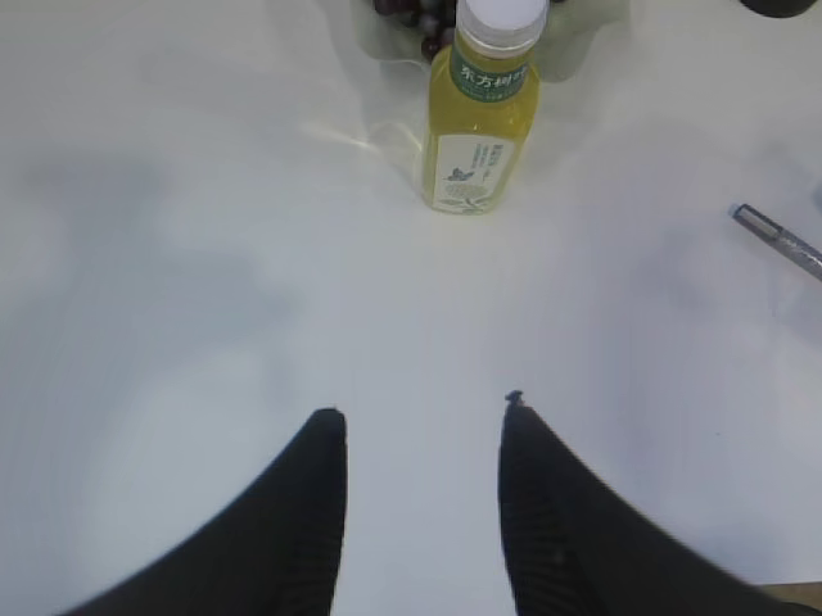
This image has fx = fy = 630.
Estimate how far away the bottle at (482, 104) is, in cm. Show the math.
Real size ≈ 5.8 cm
Opposite edges: (429, 99), (534, 110)
Size in the image = √((534 − 429)² + (110 − 99)²) = 106 px
Distance from the camera = focal length × real size / size in the image = 630 × 5.8 / 106 = 34.5 cm
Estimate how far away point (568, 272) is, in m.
0.464
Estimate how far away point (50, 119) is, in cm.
48.3
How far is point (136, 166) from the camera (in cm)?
47.6
